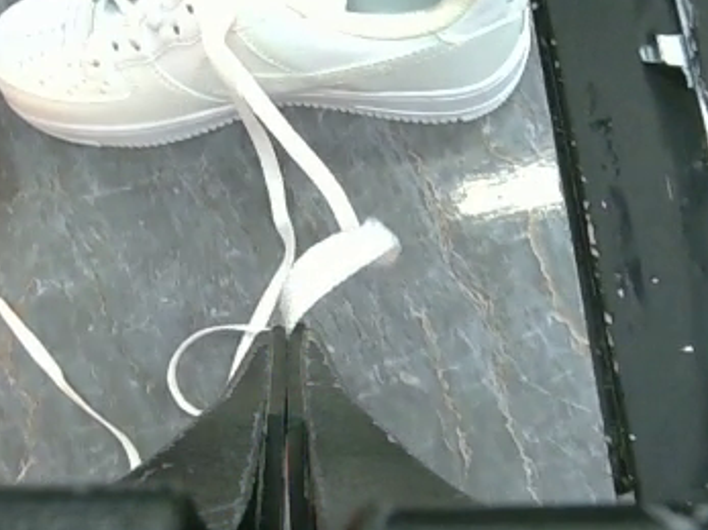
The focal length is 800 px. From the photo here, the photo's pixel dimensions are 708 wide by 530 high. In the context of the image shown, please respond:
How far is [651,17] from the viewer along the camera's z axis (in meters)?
0.398

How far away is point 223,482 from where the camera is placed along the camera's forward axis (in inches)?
3.20

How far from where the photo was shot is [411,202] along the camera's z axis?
0.406m

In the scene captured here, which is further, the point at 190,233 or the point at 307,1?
the point at 190,233

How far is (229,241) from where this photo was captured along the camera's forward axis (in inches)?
16.49

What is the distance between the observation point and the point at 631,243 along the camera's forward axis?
38.3cm

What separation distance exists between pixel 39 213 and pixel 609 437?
0.320m

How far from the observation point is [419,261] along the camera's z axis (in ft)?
1.313

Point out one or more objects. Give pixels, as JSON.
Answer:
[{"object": "lace", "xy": [337, 263]}]

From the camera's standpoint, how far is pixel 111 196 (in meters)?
0.434

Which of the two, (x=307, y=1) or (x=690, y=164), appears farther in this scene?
(x=690, y=164)

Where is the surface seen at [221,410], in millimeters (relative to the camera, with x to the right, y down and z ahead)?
(-18, 19, 105)

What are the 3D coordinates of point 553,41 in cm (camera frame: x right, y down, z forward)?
(10.0, -11.2, 40.5)

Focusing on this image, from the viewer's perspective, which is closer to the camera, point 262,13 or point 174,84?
point 262,13

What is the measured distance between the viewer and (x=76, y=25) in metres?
0.375

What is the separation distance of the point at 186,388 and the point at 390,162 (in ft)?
0.514

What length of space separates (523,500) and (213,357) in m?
0.166

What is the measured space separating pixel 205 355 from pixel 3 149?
0.175 meters
